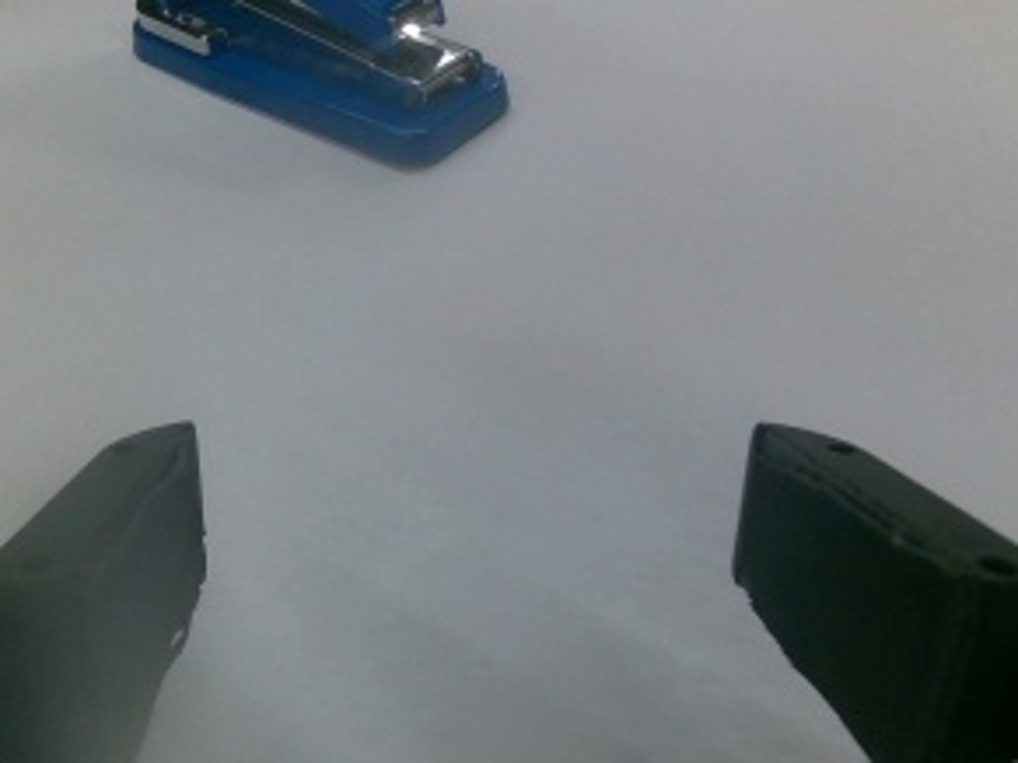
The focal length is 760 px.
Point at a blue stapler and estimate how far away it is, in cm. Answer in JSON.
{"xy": [344, 64], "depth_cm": 22.0}
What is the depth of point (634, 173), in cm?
20.8
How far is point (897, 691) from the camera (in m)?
0.07
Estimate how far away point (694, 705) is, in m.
0.12
